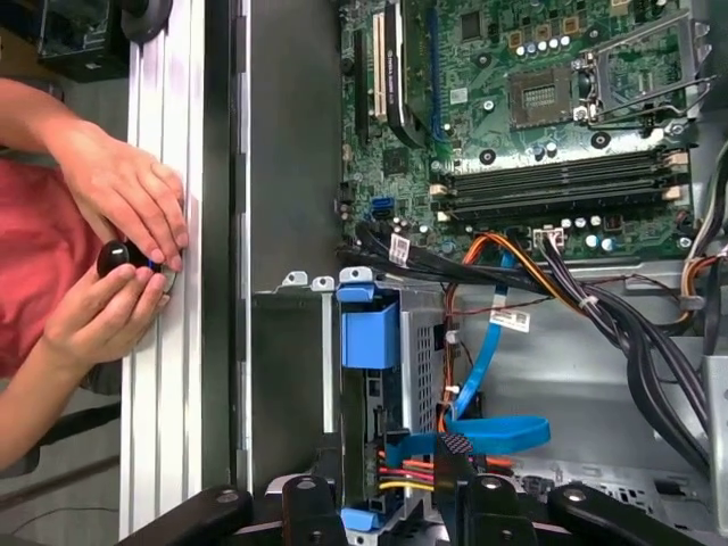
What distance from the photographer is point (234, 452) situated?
227 mm

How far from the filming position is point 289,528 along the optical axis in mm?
94

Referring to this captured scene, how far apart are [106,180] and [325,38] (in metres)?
0.267

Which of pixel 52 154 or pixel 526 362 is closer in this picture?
pixel 526 362

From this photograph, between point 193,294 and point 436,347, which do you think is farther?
point 193,294

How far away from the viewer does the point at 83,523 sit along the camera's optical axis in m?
1.555

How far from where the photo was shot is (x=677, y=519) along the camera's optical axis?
0.243 metres

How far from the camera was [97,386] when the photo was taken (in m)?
0.793

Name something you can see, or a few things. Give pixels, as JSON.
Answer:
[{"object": "blue data cable", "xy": [495, 432]}]

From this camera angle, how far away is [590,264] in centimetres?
30.7

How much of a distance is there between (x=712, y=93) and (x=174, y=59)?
1.655 ft

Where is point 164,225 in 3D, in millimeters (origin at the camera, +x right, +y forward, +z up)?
(-202, 460, 55)

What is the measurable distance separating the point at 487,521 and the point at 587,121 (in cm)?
29.6

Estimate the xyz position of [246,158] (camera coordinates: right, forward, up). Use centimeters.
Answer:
(-6.1, 23.8, 6.4)

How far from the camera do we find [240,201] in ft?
0.775

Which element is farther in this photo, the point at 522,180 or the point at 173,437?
the point at 173,437

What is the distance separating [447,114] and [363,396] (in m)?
0.237

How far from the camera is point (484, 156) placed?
1.103 ft
